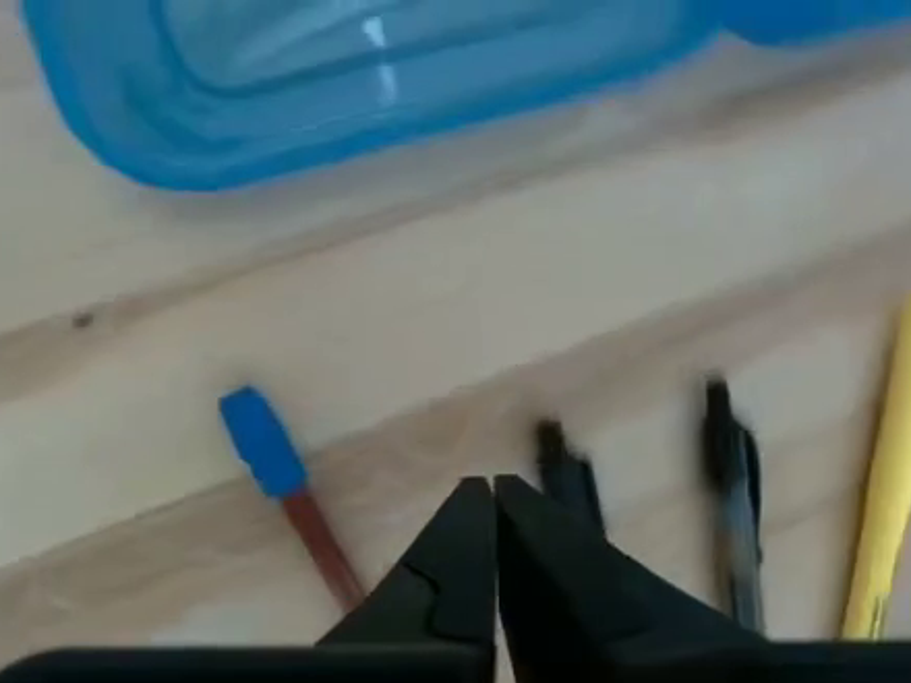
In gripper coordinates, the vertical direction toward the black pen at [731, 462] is down.
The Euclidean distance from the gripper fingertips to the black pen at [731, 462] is 4.0 inches.
